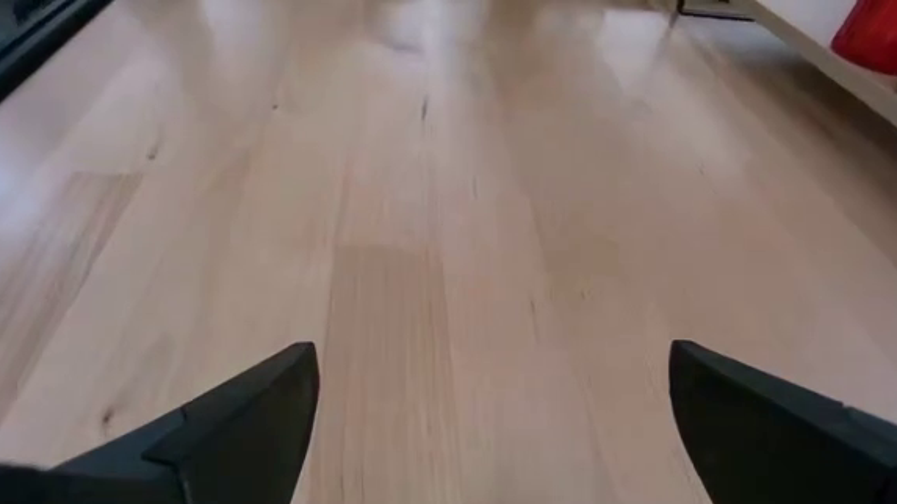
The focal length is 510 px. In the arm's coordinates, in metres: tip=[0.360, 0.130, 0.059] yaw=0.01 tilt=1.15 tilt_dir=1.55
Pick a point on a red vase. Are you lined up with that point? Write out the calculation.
Red vase: at (883, 38)
Going straight down, the gripper lands at: (464, 494)
Error right in the picture ≈ 0.264 m
Error up in the picture ≈ 0.270 m
Picture right, in the arm's axes = (cos(yaw), sin(yaw)) = (cos(0.01), sin(0.01)) = (1.000, 0.010)
Picture up, in the arm's axes = (-sin(yaw), cos(yaw)) = (-0.010, 1.000)
Move = error right × picture right + error up × picture up = 0.264 × (1.000, 0.010) + 0.270 × (-0.010, 1.000) = (0.261, 0.273) m
Goal = tip + move = (0.360, 0.130) + (0.261, 0.273) = (0.621, 0.403) m
Distance to move = √(0.261² + 0.273²) = 0.378 m
Lined up (within 0.02 m)? 0.378 ≥ 0.02, so no
